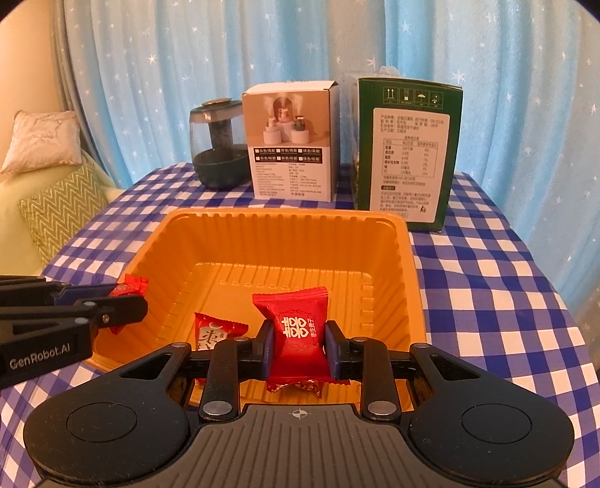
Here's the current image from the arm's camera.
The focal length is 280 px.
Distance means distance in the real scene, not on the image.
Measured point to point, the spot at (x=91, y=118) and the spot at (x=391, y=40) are 131 centimetres apart.
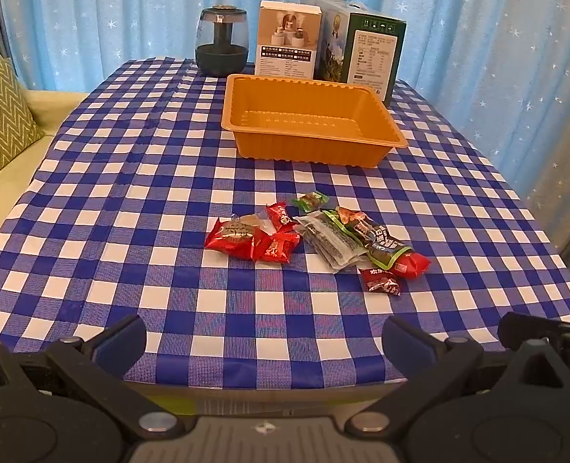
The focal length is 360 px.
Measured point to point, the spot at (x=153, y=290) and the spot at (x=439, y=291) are 31 centimetres apart.
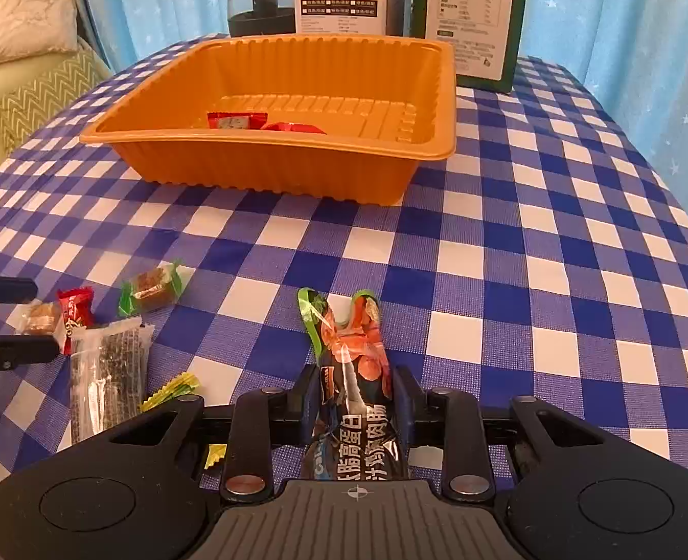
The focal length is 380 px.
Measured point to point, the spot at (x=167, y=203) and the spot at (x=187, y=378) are 16 centimetres apart.
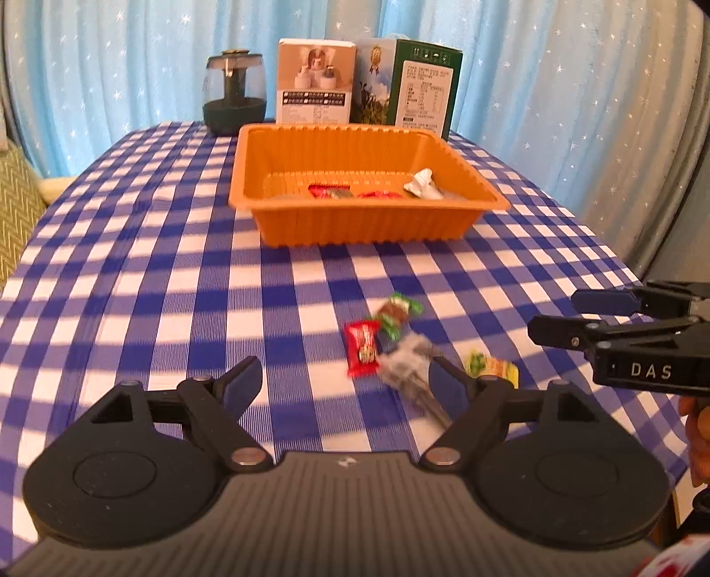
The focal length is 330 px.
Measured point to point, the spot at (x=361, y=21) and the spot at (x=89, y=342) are 78 centimetres apart.
